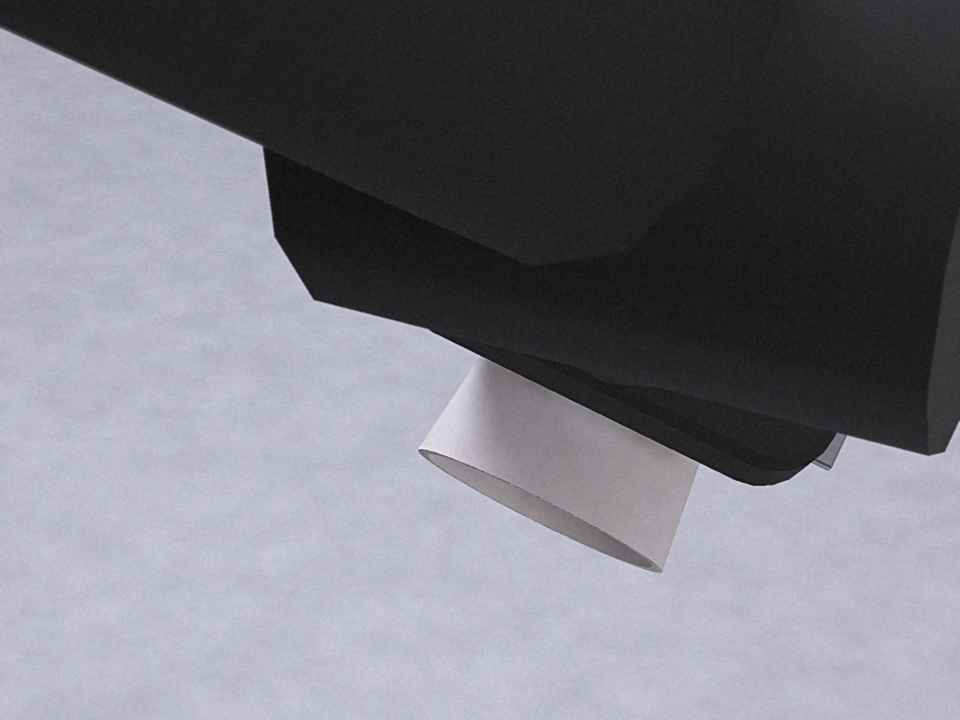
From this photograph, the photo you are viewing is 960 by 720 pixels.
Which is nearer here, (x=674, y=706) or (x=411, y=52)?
(x=411, y=52)

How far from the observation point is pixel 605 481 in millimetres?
475

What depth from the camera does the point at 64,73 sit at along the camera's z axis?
9.891 feet

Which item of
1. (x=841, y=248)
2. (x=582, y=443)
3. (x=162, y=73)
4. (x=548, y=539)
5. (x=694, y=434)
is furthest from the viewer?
(x=548, y=539)

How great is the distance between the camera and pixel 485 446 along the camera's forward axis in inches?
18.87

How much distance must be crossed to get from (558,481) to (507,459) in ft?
0.046

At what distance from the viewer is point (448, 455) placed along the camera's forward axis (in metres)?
0.484

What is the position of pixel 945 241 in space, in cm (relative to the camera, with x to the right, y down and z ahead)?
(5.7, -1.5, 23.3)

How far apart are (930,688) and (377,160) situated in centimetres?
156.2

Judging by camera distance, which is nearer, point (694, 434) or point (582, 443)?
point (694, 434)

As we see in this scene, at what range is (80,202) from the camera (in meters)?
2.558

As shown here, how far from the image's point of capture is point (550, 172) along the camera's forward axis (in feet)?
0.754

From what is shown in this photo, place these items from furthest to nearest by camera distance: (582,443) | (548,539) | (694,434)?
(548,539), (582,443), (694,434)

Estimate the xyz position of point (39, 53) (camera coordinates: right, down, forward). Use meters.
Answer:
(-0.718, -0.499, 3.094)

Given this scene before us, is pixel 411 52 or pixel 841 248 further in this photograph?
pixel 841 248

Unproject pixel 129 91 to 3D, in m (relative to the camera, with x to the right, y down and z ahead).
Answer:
(-0.546, -0.418, 2.958)

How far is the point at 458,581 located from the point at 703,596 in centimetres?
23.3

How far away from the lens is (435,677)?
1666 mm

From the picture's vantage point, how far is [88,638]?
5.535 feet

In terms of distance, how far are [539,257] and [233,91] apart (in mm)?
67

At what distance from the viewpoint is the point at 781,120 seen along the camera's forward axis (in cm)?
23.8

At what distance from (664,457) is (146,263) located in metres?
1.975

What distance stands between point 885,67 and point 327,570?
1.602 meters
